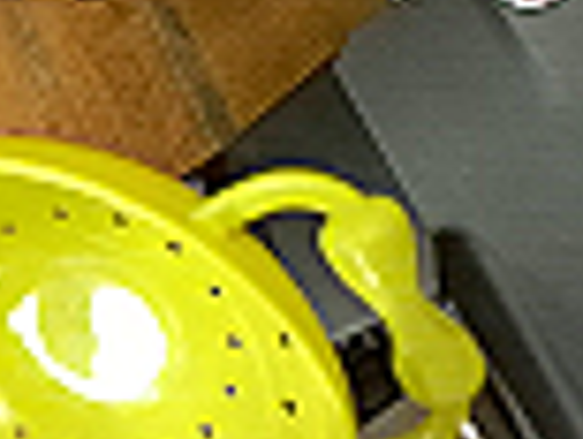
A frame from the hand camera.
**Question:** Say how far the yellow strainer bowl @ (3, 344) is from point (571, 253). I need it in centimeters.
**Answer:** Roughly 43 cm.

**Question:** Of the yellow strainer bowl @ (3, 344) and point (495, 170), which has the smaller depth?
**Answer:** The yellow strainer bowl @ (3, 344) is closest.

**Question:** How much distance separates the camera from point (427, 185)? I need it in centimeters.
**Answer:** 55 cm.

